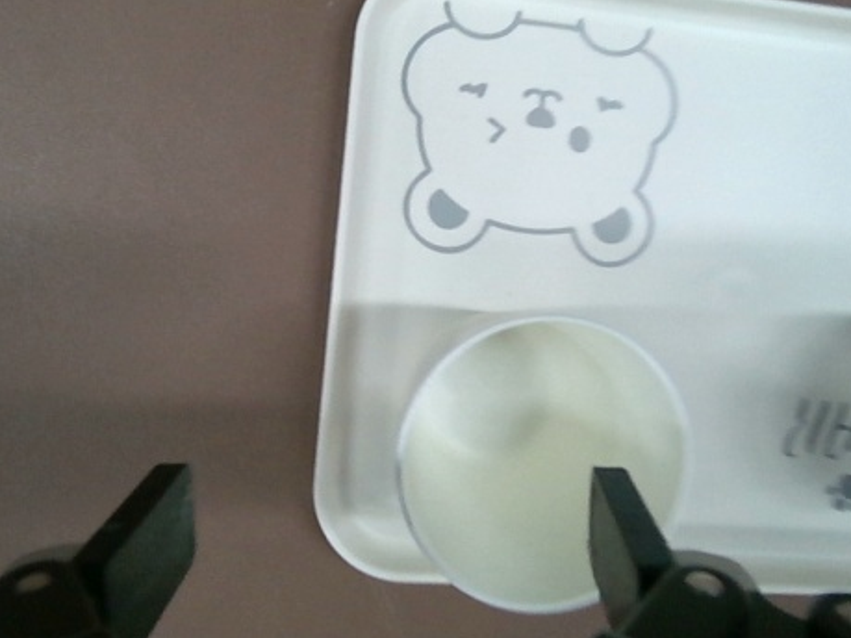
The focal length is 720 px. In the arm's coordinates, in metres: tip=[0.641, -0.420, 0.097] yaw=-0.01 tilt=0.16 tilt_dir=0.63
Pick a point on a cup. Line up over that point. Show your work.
Cup: at (534, 401)
Where the gripper would land: (375, 413)
Offset right in the image ≈ 0.059 m
Offset up in the image ≈ 0.003 m
Image right, in the arm's axes = (cos(yaw), sin(yaw)) = (cos(-0.01), sin(-0.01)) = (1.000, -0.010)
Image up, in the arm's axes = (-sin(yaw), cos(yaw)) = (0.010, 1.000)
Move = offset right × image right + offset up × image up = 0.059 × (1.000, -0.010) + 0.003 × (0.010, 1.000) = (0.059, 0.002) m
Goal = tip + move = (0.641, -0.420) + (0.059, 0.002) = (0.700, -0.418) m
Length of the move = √(0.059² + 0.002²) = 0.059 m
Lined up to begin with (within 0.02 m)? 0.059 ≥ 0.02, so no
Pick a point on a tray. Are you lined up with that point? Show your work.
Tray: at (761, 184)
Where the gripper would land: (375, 413)
Offset right in the image ≈ 0.149 m
Offset up in the image ≈ 0.081 m
Image right, in the arm's axes = (cos(yaw), sin(yaw)) = (cos(-0.01), sin(-0.01)) = (1.000, -0.010)
Image up, in the arm's axes = (-sin(yaw), cos(yaw)) = (0.010, 1.000)
Move = offset right × image right + offset up × image up = 0.149 × (1.000, -0.010) + 0.081 × (0.010, 1.000) = (0.150, 0.080) m
Goal = tip + move = (0.641, -0.420) + (0.150, 0.080) = (0.791, -0.340) m
Length of the move = √(0.150² + 0.080²) = 0.170 m
Lined up (within 0.02 m)? 0.170 ≥ 0.02, so no
